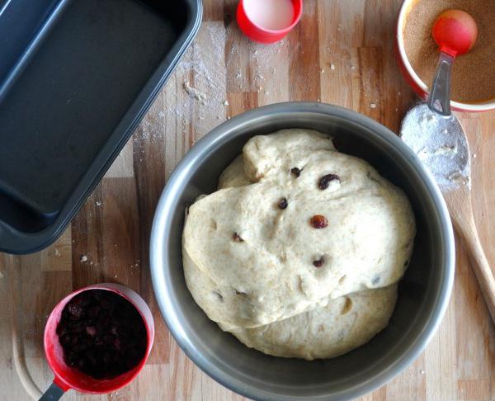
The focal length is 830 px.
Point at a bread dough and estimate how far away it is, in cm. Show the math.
Position in the image: (287, 247)
Edges: (185, 261), (414, 232)
Apparent span = sqrt((414 - 185)**2 + (261 - 232)**2) = 231 px
Actual span ~ 17.5 cm
Distance from the camera = focal length * actual span / apparent span = 830 * 17.5 / 231 = 62.9 cm
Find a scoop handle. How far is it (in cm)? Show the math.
Position in the image: (441, 87)
Edges: (438, 113), (445, 53)
Apparent span = sqrt((445 - 438)**2 + (113 - 53)**2) = 60 px
Actual span ~ 4.9 cm
Distance from the camera = focal length * actual span / apparent span = 830 * 4.9 / 60 = 67.8 cm
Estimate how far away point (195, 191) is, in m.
0.66
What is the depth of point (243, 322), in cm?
63.6
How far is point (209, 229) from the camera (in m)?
0.63
